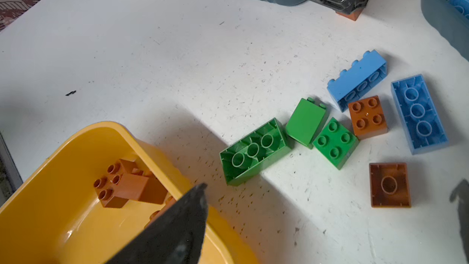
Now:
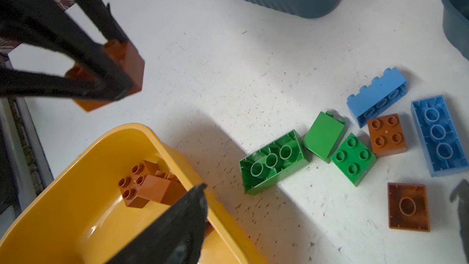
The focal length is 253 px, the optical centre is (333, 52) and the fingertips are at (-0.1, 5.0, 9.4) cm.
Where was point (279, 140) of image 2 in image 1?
[260, 129]
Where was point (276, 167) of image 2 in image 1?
[257, 156]
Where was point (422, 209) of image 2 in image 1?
[403, 186]
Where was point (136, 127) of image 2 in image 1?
[108, 125]
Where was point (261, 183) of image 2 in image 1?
[243, 173]
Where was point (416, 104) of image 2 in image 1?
[396, 85]
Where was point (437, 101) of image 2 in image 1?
[416, 80]
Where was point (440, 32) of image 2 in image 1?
[418, 12]
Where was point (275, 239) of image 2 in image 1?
[259, 227]
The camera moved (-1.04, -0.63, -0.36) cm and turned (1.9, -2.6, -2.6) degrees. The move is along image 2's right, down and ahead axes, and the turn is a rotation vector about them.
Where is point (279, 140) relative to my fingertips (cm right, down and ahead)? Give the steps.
In image 1: (260, 129)
Lens distortion: small
Without the rotation = (260, 129) rotated by (-1.9, 2.6, 2.6) degrees = (268, 134)
Parallax in x = 268 − 279 = -11 px
Pixels from centre = 268 − 333 = -65 px
Depth = (focal length × move right − pixels from centre × move ahead) / parallax = (253 × (-1.04) − (-65) × (-0.36)) / (-11) = (-263.12 − 23.4) / (-11) = -286.52 / (-11) = 26.0 cm
Right of the camera ≈ -5.5 cm
Down from the camera ≈ 8.5 cm
Offset = (right, down, depth) − fingertips = (-5.5, 8.5, 26.0) − (-0.1, 5.0, 9.4) = (-5.4, 3.5, 16.6) cm
Between the fingers? no
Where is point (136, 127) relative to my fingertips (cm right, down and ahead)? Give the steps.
In image 1: (108, 125)
Lens distortion: small
Without the rotation = (108, 125) rotated by (-1.9, 2.6, 2.6) degrees = (123, 121)
Parallax in x = 123 − 136 = -13 px
Pixels from centre = 123 − 333 = -210 px
Depth = (focal length × move right − pixels from centre × move ahead) / parallax = (253 × (-1.04) − (-210) × (-0.36)) / (-13) = (-263.12 − 75.6) / (-13) = -338.72 / (-13) = 26.1 cm
Right of the camera ≈ -20.3 cm
Down from the camera ≈ 7.3 cm
Offset = (right, down, depth) − fingertips = (-20.3, 7.3, 26.1) − (-0.1, 5.0, 9.4) = (-20.2, 2.3, 16.7) cm
Between the fingers? no
